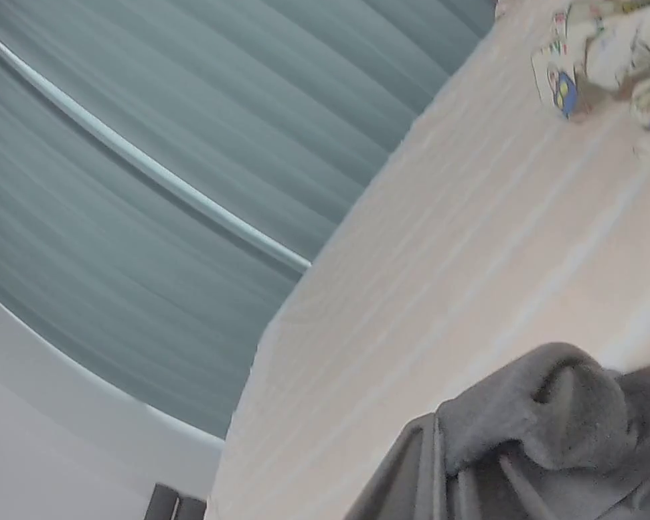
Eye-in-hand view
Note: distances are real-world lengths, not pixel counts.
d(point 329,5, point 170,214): 114.4 cm
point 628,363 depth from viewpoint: 13.0 cm
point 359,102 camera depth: 134.0 cm
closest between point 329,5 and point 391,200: Point 391,200
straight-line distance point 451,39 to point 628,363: 146.5 cm
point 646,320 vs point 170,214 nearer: Point 646,320
